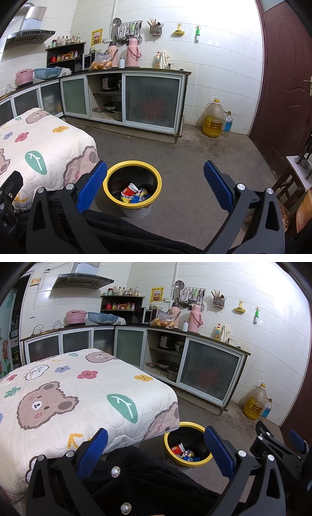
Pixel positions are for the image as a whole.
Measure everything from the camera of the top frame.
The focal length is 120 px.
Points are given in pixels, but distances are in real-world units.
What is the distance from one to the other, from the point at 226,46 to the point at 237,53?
0.174 m

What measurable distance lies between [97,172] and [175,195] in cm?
77.3

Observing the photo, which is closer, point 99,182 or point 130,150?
point 99,182

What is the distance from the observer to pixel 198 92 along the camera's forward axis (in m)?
1.508

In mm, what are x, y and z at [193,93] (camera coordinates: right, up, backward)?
(511, 458, -1530)

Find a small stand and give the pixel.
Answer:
[298,172]

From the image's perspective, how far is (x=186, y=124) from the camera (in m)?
1.750

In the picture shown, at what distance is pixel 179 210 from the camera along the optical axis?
605 mm

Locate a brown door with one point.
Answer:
(282, 87)

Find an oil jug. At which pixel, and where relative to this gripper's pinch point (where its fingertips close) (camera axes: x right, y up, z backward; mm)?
(213, 119), offset (717, 137, -1249)

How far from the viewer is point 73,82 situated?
1.248 meters

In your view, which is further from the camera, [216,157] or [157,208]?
[216,157]

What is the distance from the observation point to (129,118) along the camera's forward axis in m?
1.304

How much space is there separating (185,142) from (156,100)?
569 mm

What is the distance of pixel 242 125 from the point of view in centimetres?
150.2

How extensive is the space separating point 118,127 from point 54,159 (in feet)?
3.761

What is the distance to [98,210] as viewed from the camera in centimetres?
54.5

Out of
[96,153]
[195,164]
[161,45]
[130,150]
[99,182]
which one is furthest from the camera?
[161,45]

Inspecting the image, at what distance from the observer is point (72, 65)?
5.515 feet

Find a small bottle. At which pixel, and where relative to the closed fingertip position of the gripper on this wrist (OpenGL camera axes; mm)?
[227,121], offset (956, 108, -1268)

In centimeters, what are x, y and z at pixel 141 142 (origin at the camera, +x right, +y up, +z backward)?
(-15.6, -16.0, -126.6)
